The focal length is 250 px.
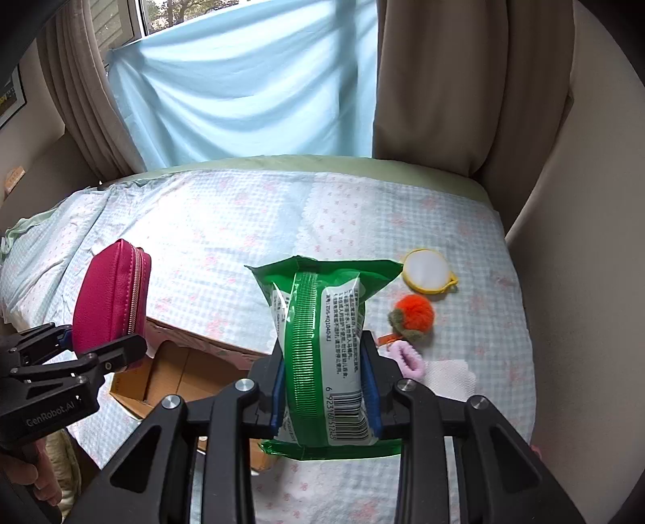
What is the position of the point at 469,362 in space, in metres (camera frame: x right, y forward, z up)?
(0.269, 0.377, -0.159)

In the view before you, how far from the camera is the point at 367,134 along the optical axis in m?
0.83

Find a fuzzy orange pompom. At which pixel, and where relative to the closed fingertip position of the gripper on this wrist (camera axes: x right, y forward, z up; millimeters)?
[413,312], offset (149, 260, -24)

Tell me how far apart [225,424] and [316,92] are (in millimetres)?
987

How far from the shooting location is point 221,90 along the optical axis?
2.393ft

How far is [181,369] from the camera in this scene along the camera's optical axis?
0.40 m

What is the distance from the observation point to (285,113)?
2.683 ft

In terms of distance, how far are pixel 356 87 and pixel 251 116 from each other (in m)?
0.44

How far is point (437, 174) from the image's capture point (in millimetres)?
667

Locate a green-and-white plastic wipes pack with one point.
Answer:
(322, 355)

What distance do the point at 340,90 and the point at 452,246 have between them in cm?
68.0

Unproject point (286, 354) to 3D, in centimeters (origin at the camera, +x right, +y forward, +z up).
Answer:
(-1.4, 9.5, -3.1)

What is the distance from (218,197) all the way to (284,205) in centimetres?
22.1

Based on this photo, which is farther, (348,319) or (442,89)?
(442,89)

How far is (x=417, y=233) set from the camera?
0.54 metres

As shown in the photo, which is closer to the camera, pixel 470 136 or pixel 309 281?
pixel 309 281

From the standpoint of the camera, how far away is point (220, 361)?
1.355ft

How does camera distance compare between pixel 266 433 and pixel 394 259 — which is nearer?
pixel 266 433

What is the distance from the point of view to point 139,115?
2.621 ft
